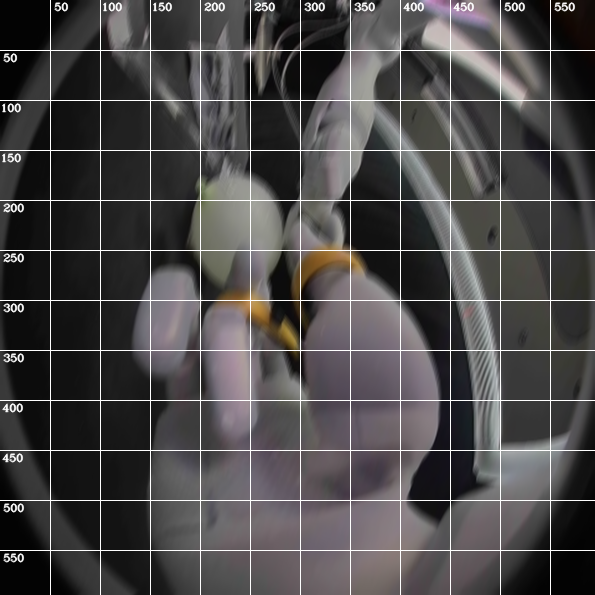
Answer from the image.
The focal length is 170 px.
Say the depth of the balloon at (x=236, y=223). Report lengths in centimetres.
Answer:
Approx. 20.2 cm
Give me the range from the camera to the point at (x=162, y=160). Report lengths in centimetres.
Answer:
Approx. 14.8 cm
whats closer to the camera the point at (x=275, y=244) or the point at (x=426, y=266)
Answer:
The point at (x=275, y=244)
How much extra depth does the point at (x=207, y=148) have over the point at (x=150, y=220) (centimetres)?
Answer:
Approx. 11.0 cm
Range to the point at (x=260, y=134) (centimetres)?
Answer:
Approx. 124.8 cm
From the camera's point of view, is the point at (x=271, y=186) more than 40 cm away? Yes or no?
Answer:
Yes
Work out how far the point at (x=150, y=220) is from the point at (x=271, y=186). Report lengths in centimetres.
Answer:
Approx. 102.3 cm
